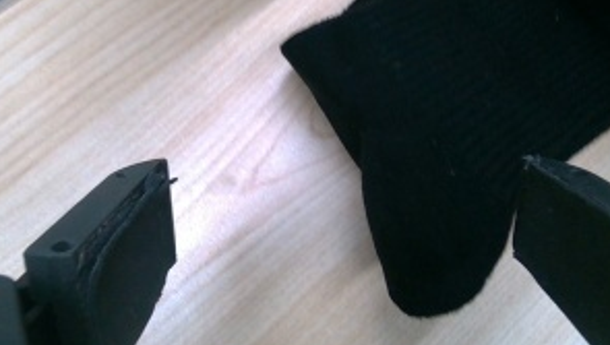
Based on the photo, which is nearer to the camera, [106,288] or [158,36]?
[106,288]

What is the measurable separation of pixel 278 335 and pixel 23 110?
0.396 ft

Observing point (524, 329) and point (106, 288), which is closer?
point (106, 288)

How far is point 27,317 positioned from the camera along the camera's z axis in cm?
6.2

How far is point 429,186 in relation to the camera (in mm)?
126

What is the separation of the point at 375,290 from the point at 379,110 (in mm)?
60

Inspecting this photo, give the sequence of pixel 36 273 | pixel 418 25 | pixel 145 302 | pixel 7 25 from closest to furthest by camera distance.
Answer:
1. pixel 36 273
2. pixel 145 302
3. pixel 418 25
4. pixel 7 25

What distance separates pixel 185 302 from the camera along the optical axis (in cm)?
14.8

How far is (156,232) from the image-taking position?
8.9 centimetres

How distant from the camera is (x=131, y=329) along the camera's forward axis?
0.257ft

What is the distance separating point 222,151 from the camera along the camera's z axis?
6.26 inches

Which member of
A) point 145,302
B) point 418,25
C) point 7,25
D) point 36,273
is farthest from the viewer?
point 7,25

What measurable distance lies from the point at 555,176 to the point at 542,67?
8.6 centimetres

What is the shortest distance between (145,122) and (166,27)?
39mm

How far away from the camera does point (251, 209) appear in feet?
0.508

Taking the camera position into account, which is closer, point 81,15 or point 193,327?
point 193,327

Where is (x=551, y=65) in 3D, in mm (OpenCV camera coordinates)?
(86, -38, 156)

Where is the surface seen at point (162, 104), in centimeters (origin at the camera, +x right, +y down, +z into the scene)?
(-5.2, -2.5, 16.2)

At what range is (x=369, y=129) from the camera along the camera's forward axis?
132 millimetres

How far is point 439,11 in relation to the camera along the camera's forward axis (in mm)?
149

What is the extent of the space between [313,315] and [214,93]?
0.279 feet

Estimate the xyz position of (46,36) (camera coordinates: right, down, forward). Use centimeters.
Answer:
(-9.8, -5.2, 16.6)

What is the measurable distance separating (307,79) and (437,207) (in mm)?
56
